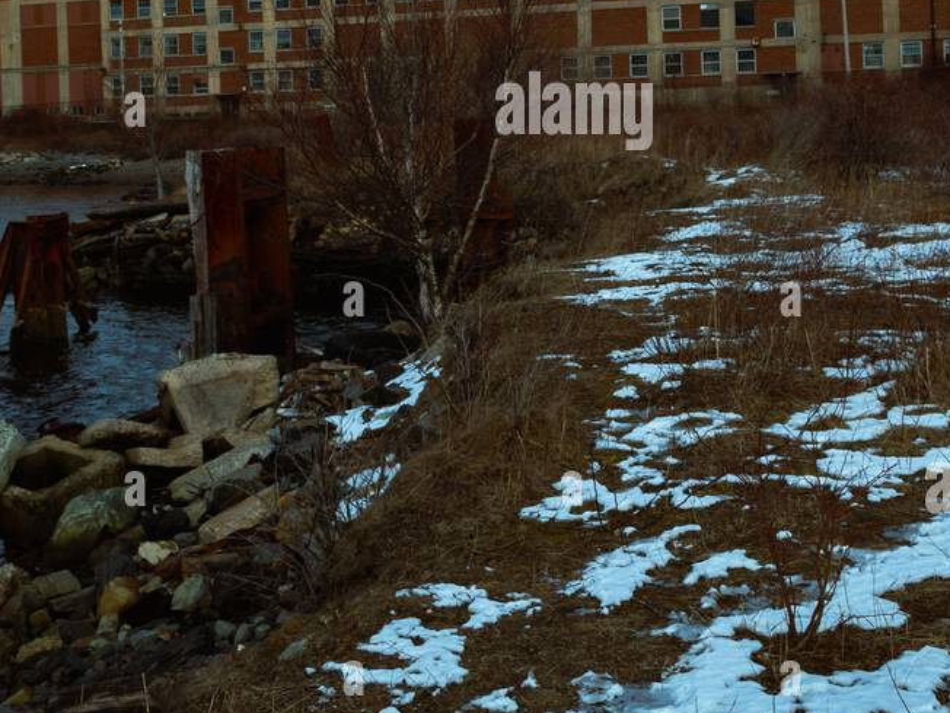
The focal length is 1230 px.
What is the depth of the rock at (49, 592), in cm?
764.5
